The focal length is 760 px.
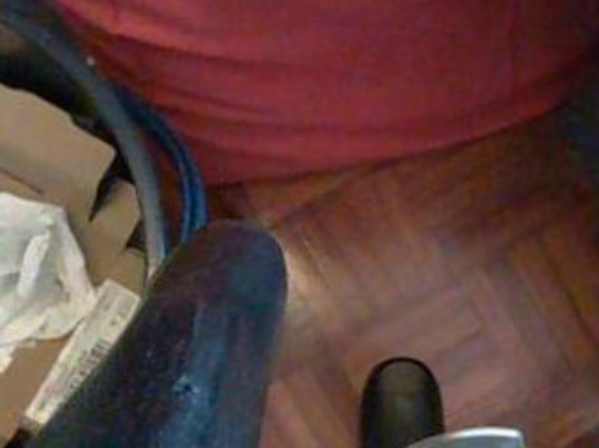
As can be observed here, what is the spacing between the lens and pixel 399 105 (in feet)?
1.69

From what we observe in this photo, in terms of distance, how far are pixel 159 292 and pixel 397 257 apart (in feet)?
1.92

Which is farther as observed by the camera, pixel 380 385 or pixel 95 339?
pixel 380 385

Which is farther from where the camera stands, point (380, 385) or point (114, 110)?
point (380, 385)

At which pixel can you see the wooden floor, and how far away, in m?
(432, 250), 0.656 m

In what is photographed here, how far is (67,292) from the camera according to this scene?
1.621 ft

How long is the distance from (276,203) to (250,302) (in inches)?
23.07

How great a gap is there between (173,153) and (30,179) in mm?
86

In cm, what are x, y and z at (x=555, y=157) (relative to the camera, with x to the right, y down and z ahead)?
(23.2, -6.1, 66.1)

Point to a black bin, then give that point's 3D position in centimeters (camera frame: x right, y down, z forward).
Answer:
(144, 162), at (-8.3, -3.3, 41.9)

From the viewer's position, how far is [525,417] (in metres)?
0.64

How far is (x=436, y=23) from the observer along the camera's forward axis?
431 mm

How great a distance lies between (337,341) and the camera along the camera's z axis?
651mm

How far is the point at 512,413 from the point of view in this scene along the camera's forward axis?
0.64 meters

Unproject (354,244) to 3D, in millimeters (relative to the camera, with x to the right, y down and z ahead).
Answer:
(48, 18, 659)

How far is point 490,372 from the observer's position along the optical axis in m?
0.64

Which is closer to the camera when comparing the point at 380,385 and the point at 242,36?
the point at 242,36

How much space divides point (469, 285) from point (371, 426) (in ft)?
0.49

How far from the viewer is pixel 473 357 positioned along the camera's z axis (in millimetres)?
643
